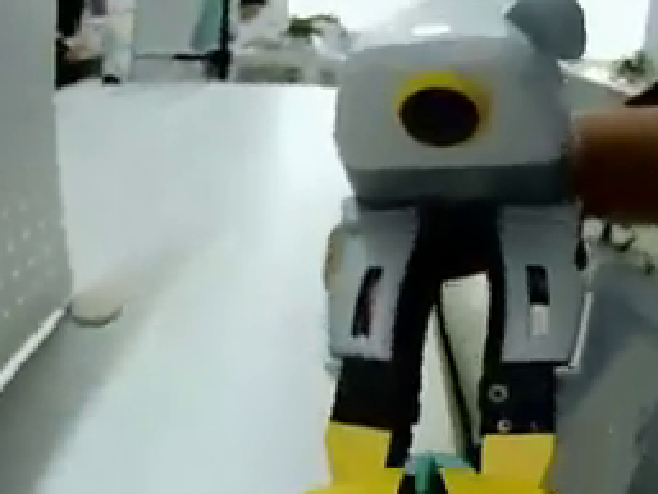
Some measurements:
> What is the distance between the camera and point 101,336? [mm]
473
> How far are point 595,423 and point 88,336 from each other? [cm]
42.5
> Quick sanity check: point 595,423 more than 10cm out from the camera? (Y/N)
Y
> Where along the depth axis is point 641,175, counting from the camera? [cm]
26.2
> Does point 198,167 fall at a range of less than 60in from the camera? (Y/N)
Y
